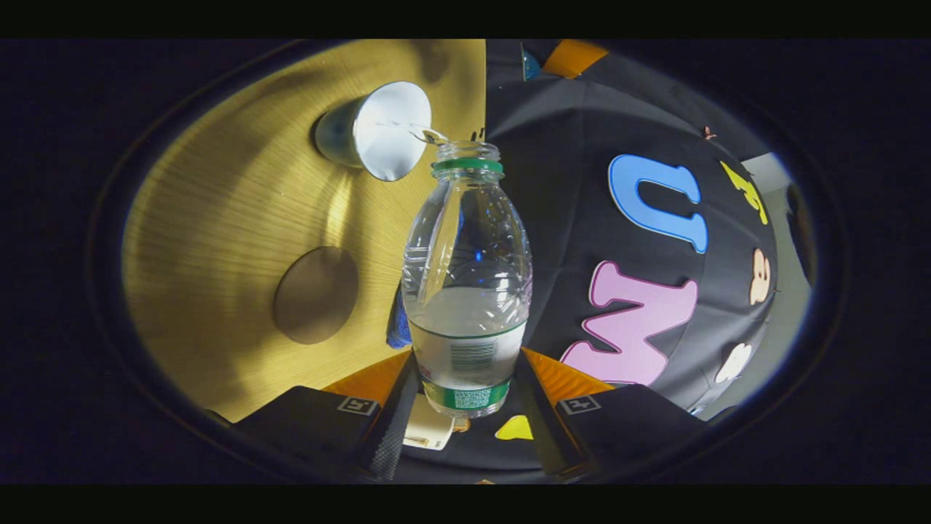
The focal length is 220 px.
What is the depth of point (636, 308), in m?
0.37
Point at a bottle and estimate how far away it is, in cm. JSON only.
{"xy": [467, 277], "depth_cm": 9.2}
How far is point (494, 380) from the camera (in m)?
0.11
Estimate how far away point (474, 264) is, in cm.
9.1
